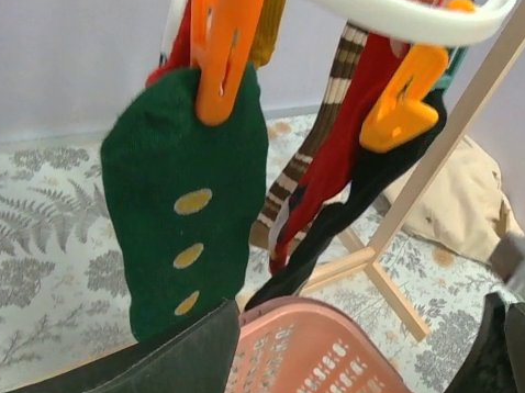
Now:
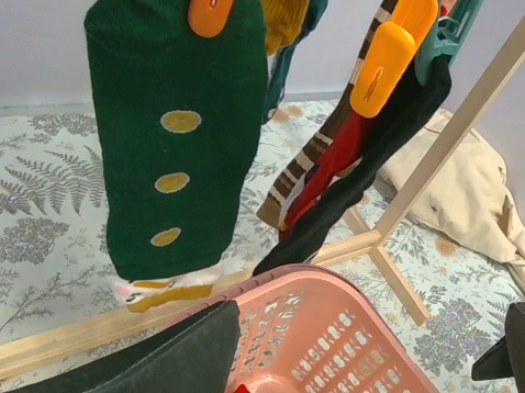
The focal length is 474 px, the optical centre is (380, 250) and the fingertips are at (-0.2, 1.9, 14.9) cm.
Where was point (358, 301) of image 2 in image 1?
[351, 331]
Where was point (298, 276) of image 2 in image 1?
[289, 309]
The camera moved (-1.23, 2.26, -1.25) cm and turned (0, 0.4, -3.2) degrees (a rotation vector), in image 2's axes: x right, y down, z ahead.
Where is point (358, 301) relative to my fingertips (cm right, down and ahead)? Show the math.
Match in image 1: (351, 331)
Lens distortion: small
With the camera's turn undone = (351, 331) rotated by (0, -0.4, 3.2) degrees = (343, 329)
Parallax in y = 329 - 301 = 28 px
Pixels from centre = 329 - 250 = 79 px
Depth = (focal length * move down - pixels from centre * move ahead) / parallax = (474 * 2.26 - 79 * (-1.25)) / 28 = (1071.24 - (-98.75)) / 28 = 1169.99 / 28 = 41.8 cm
Right of the camera = (x - centre x) * depth / focal length = (358 - 380) * 41.8 / 474 = -1.9 cm
Down from the camera = (y - centre y) * depth / focal length = (301 - 250) * 41.8 / 474 = 4.5 cm
From the fingertips = (right, down, depth) - fingertips = (-1.9, 4.5, 41.8) - (-0.2, 1.9, 14.9) = (-1.7, 2.6, 26.9) cm
Between the fingers? no
